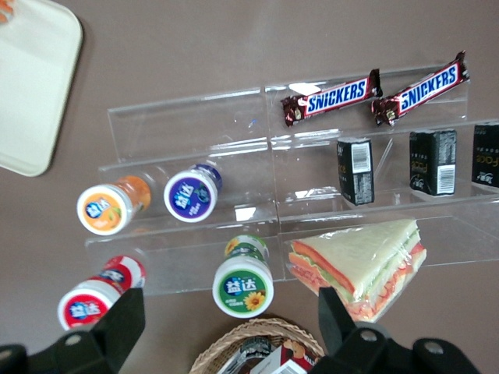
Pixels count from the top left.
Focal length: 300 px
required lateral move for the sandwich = right
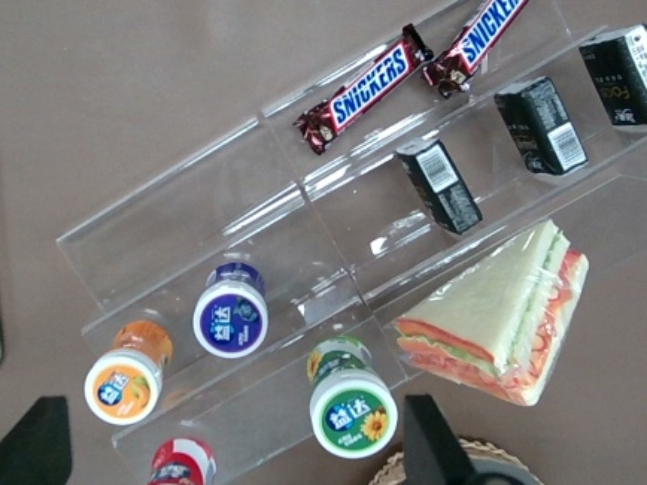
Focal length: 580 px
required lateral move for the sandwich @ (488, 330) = right
